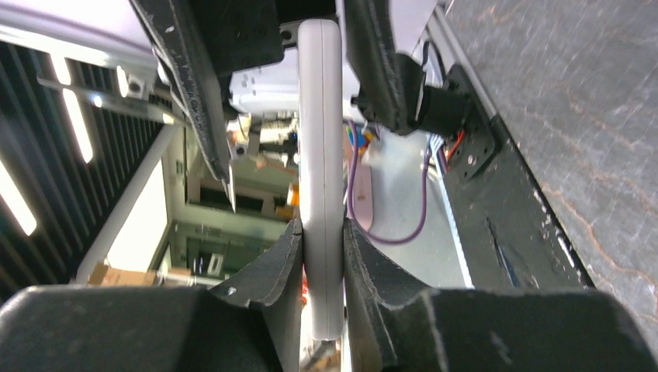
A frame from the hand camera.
**Along the viewing direction, how far away is the surface at (514, 89)?**
The depth of the surface at (514, 89) is 37.0 centimetres.

**How far is the surface at (566, 220) from me, looking through this camera?**
The photo places the surface at (566, 220) at a depth of 27.3 centimetres.

**the surface at (122, 107) further from lens than the surface at (90, 177)**
No.

**distance from camera to the surface at (489, 53)?**
Looking through the camera, the surface at (489, 53) is about 43.2 centimetres away.

**Along the viewing direction, how far away is the surface at (262, 106)?**
The estimated depth of the surface at (262, 106) from the camera is 49.0 centimetres.

